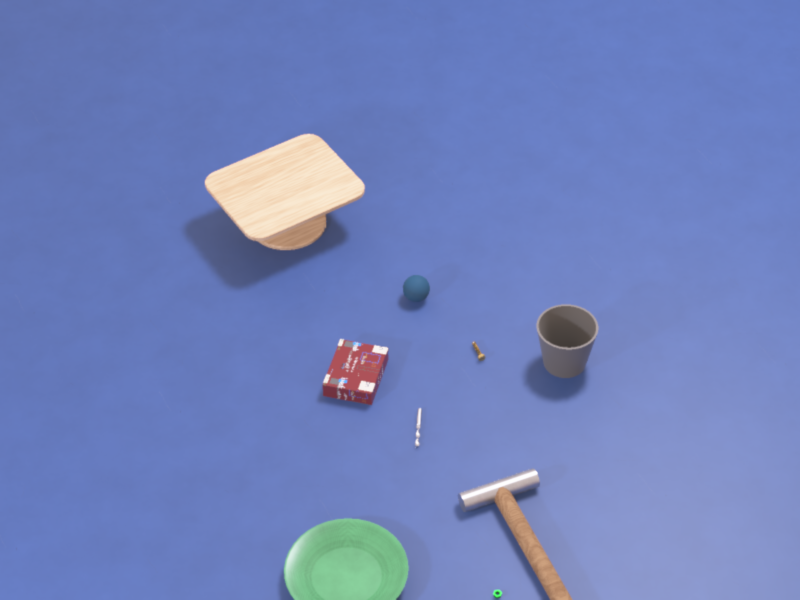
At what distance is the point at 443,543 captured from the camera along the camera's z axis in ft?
7.73

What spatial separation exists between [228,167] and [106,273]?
25.0cm

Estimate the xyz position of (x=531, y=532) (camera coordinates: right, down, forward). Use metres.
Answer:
(0.173, 0.307, 2.337)

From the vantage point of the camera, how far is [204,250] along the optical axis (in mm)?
2751

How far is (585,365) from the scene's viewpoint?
2.56 m

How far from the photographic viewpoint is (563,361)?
2520 millimetres

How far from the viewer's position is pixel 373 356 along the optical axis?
2556 millimetres

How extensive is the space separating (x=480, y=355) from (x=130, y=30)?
995mm

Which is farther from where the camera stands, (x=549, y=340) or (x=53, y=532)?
(x=549, y=340)

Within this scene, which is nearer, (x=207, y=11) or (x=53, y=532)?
(x=53, y=532)

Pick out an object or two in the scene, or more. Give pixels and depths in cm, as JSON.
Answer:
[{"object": "ball", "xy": [416, 288], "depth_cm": 263.7}, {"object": "box", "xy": [355, 372], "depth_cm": 253.5}]

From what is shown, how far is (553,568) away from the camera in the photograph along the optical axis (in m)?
2.30

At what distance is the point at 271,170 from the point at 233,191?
7.3cm

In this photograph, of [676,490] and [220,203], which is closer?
[676,490]

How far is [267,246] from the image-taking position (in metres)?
2.75

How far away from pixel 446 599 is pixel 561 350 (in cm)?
41.2

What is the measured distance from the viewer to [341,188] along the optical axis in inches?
107.08

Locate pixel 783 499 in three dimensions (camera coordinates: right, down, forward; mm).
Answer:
(519, 270, 2397)
